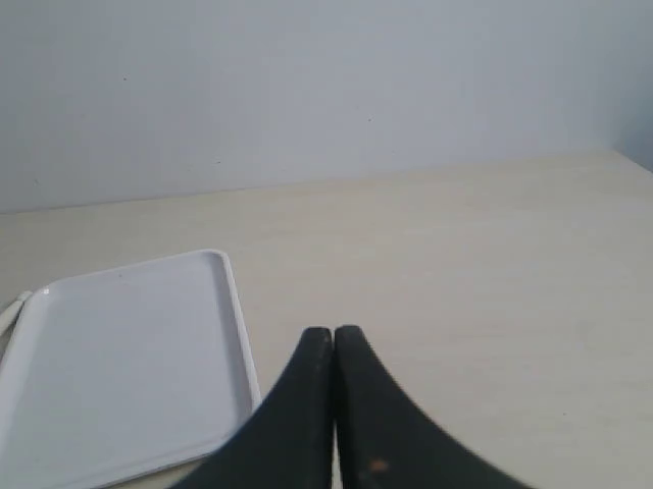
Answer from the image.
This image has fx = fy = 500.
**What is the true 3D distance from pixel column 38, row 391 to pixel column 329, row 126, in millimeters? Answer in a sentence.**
The segment joining pixel column 38, row 391 and pixel column 329, row 126 has a length of 424 millimeters.

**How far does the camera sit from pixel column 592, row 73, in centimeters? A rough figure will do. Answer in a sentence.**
The depth of pixel column 592, row 73 is 62 centimeters.

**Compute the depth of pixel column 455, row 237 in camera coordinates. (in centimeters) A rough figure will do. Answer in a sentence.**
In camera coordinates, pixel column 455, row 237 has a depth of 53 centimeters.

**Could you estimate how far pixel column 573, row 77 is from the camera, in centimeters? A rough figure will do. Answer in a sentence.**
Pixel column 573, row 77 lies at roughly 62 centimeters from the camera.

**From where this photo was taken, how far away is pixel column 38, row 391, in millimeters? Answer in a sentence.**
Relative to the camera, pixel column 38, row 391 sits at a depth of 389 millimeters.

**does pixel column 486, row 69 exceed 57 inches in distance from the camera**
no

